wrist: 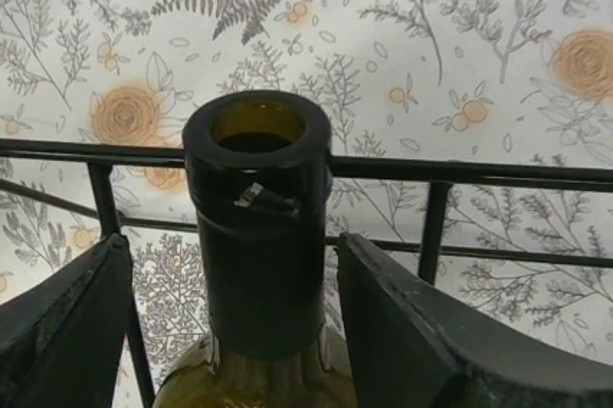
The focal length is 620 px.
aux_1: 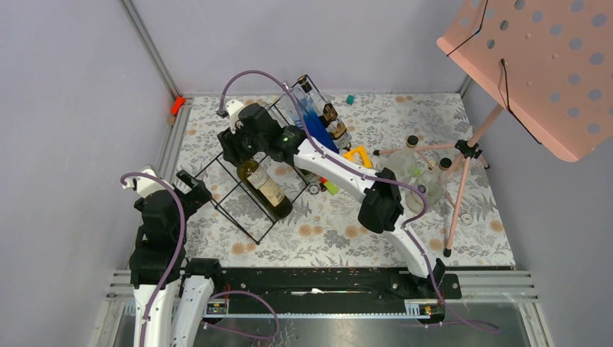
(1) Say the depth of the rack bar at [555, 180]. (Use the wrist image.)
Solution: 133 mm
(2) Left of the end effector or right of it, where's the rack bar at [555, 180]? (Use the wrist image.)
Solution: Right
